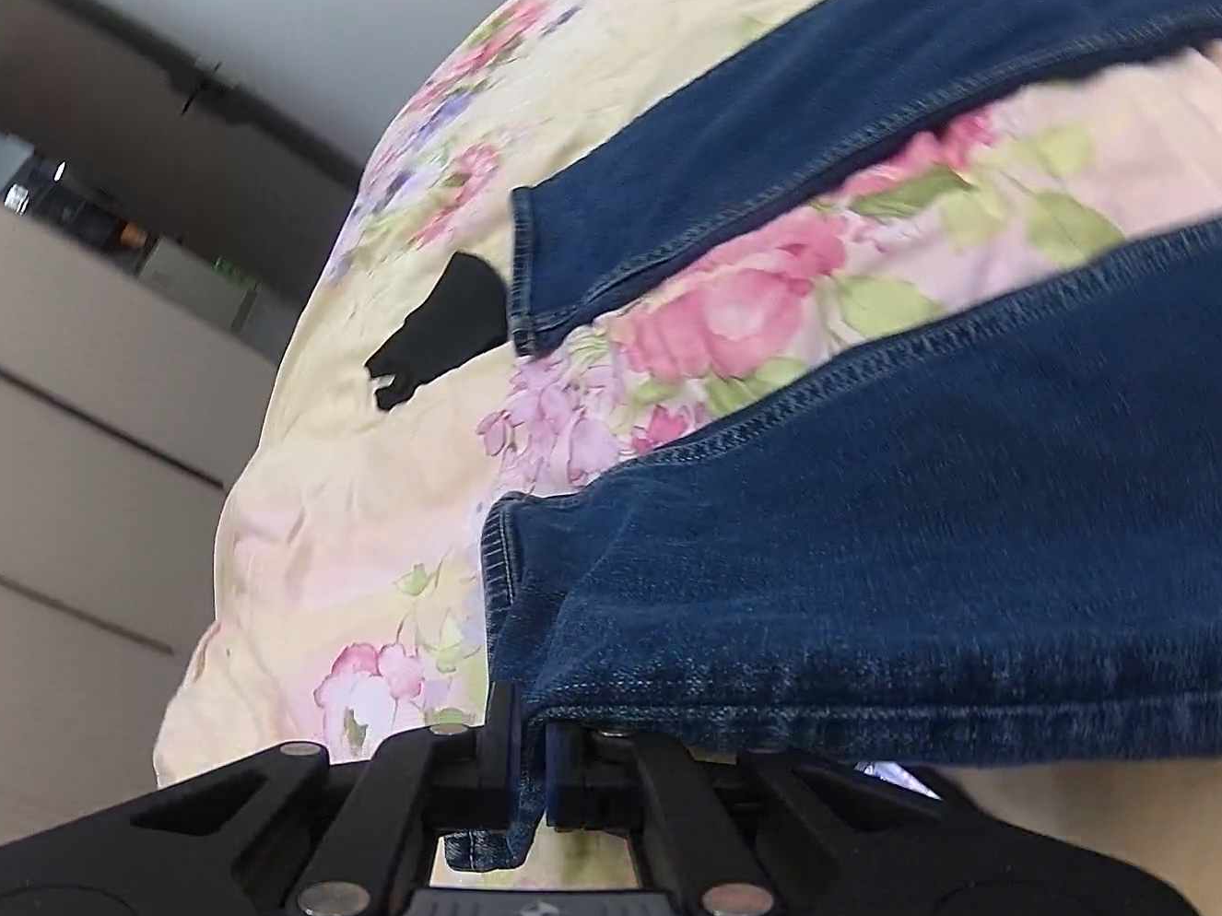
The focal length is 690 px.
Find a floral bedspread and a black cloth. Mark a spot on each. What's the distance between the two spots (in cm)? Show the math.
Floral bedspread: at (348, 635), depth ≈ 34.8 cm
Black cloth: at (461, 319), depth ≈ 44.5 cm
Difference in the image plane ≈ 20.2 cm
Depth difference = 44.5 − 34.8 = 9.7 cm
Distance = √(difference in the image plane² + depth difference²) = √(20.2² + 9.7²) = 22.4 cm
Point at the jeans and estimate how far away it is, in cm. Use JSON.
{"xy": [850, 61], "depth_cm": 26.8}
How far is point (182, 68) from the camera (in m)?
1.628
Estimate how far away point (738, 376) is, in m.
0.250
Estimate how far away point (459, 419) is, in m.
0.382
